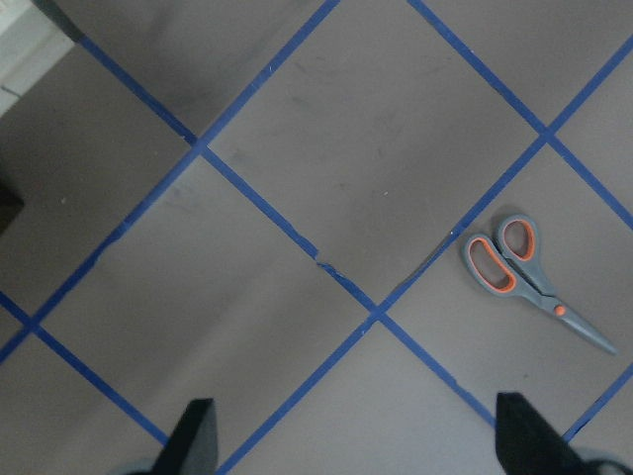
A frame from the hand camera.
### How far must I push the gripper forward so the fingertips line up with the scissors?
1: 109 centimetres
2: 208 centimetres
3: 57 centimetres
4: 30 centimetres
4

### What left-right shift would put the TCP in line with the scissors?
1: right by 19 centimetres
2: left by 19 centimetres
1

